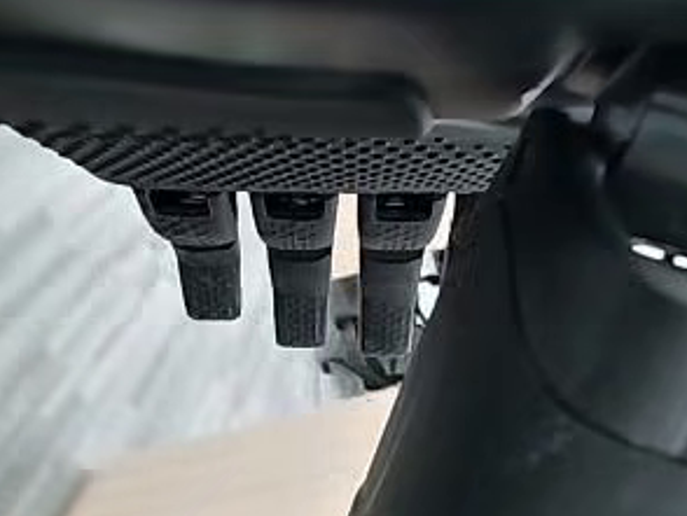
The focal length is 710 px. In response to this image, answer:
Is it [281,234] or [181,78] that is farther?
[281,234]

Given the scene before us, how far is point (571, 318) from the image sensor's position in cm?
5.5

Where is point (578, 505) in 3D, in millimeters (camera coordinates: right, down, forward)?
(20, 21, 57)

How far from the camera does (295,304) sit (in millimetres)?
184

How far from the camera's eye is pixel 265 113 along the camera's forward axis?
64mm

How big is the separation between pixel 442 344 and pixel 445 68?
0.079ft

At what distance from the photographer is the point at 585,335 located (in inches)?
2.16

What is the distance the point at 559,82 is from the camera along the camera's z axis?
0.058 metres

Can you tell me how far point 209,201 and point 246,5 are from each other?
9.2 centimetres

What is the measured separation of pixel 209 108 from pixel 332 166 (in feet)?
0.133

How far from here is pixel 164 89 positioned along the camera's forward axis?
61 millimetres

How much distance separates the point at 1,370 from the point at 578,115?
1149 mm

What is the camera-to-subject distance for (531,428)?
5.7 centimetres

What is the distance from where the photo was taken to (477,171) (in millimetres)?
100

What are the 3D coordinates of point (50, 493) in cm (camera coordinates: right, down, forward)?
(-45.0, 36.3, 106.8)

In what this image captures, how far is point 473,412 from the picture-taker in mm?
61

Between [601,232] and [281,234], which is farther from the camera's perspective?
[281,234]

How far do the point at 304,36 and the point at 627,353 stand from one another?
35 mm

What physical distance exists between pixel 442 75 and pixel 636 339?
2.6cm

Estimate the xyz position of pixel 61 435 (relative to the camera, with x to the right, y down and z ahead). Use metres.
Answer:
(-0.455, 0.288, 1.131)
